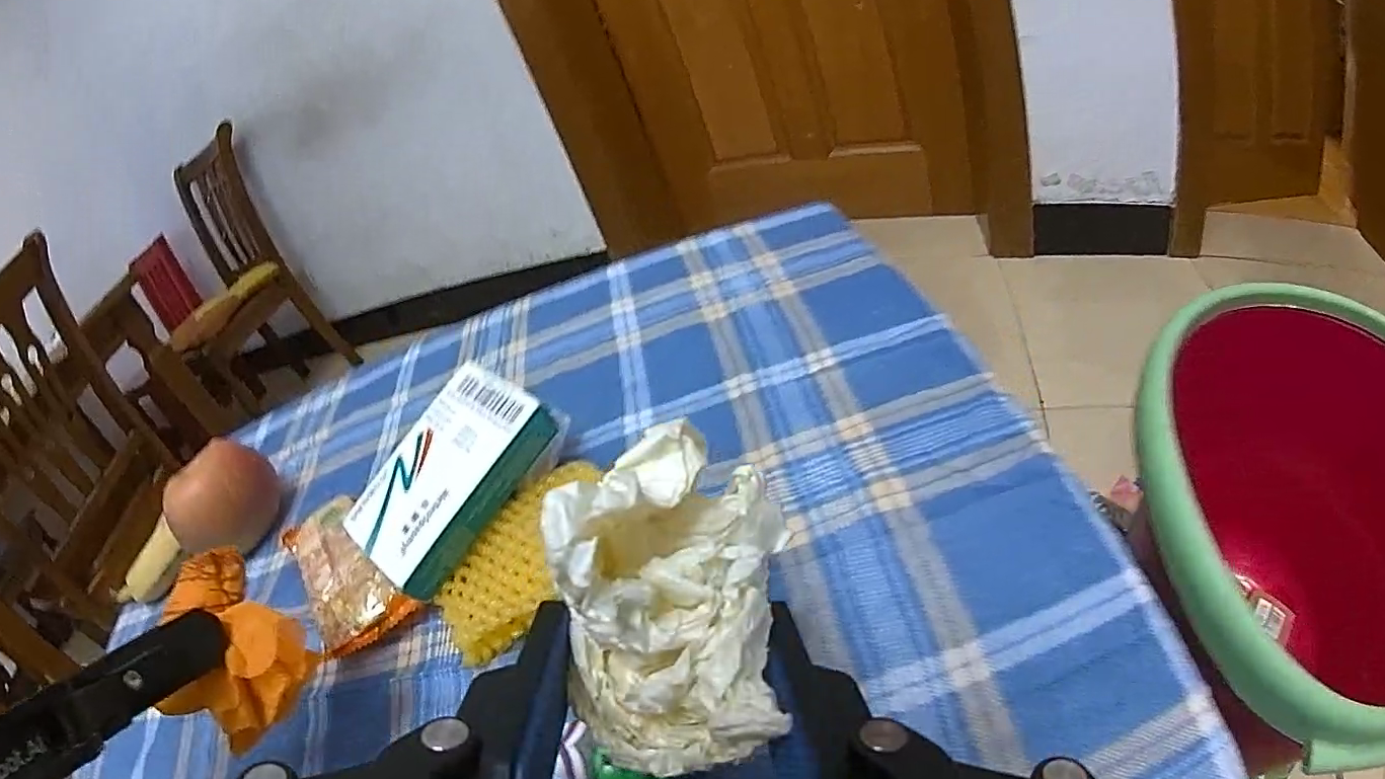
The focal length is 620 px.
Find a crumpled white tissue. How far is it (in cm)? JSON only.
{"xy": [674, 610], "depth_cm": 10.6}
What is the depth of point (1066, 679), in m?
0.138
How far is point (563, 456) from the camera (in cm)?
27.3
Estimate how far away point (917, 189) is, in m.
1.288
